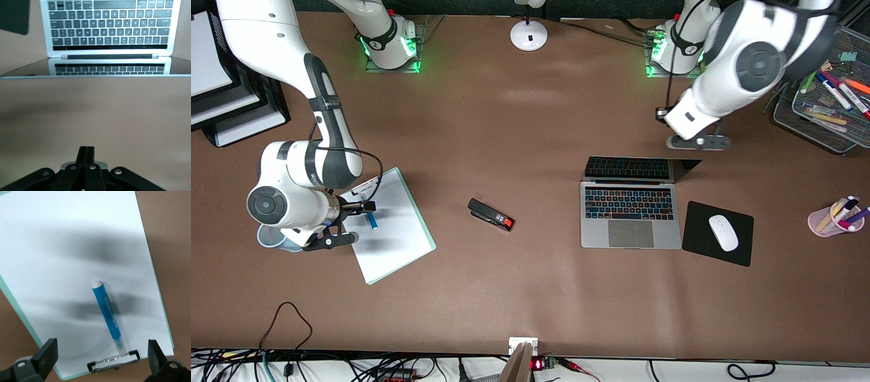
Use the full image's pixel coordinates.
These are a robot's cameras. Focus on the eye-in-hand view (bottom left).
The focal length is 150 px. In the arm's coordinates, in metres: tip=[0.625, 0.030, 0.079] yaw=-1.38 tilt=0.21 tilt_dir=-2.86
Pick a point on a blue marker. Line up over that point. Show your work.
Blue marker: pixel (108, 316)
Going straight down, the gripper lands at: (105, 312)
Offset right in the image ≈ 0.005 m
Offset up in the image ≈ -0.006 m
Image right, in the arm's axes = (cos(yaw), sin(yaw)) = (cos(-1.38), sin(-1.38)) = (0.190, -0.982)
Image up, in the arm's axes = (-sin(yaw), cos(yaw)) = (0.982, 0.190)
Move = offset right × image right + offset up × image up = 0.005 × (0.190, -0.982) + (-0.006) × (0.982, 0.190) = (-0.005, -0.006) m
New position = tip + move = (0.625, 0.030) + (-0.005, -0.006) = (0.620, 0.024) m
Distance to move = √((-0.005)² + (-0.006)²) = 0.008 m
Lined up before moving (within 0.02 m)? 0.008 < 0.02, so yes
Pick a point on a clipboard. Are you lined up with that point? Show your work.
Clipboard: pixel (65, 250)
Going straight down, the gripper lands at: (105, 312)
Offset right in the image ≈ -0.052 m
Offset up in the image ≈ 0.089 m
Image right, in the arm's axes = (cos(yaw), sin(yaw)) = (cos(-1.38), sin(-1.38)) = (0.190, -0.982)
Image up, in the arm's axes = (-sin(yaw), cos(yaw)) = (0.982, 0.190)
Move = offset right × image right + offset up × image up = -0.052 × (0.190, -0.982) + 0.089 × (0.982, 0.190) = (0.078, 0.068) m
New position = tip + move = (0.625, 0.030) + (0.078, 0.068) = (0.703, 0.098) m
Distance to move = √(0.078² + 0.068²) = 0.103 m
Lined up (within 0.02 m)? 0.103 ≥ 0.02, so no
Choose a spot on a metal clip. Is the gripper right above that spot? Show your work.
Metal clip: pixel (113, 362)
Going straight down, the gripper lands at: (105, 312)
Offset right in the image ≈ 0.012 m
Offset up in the image ≈ -0.108 m
Image right, in the arm's axes = (cos(yaw), sin(yaw)) = (cos(-1.38), sin(-1.38)) = (0.190, -0.982)
Image up, in the arm's axes = (-sin(yaw), cos(yaw)) = (0.982, 0.190)
Move = offset right × image right + offset up × image up = 0.012 × (0.190, -0.982) + (-0.108) × (0.982, 0.190) = (-0.104, -0.032) m
New position = tip + move = (0.625, 0.030) + (-0.104, -0.032) = (0.521, -0.002) m
Distance to move = √((-0.104)² + (-0.032)²) = 0.109 m
Lined up (within 0.02 m)? 0.109 ≥ 0.02, so no
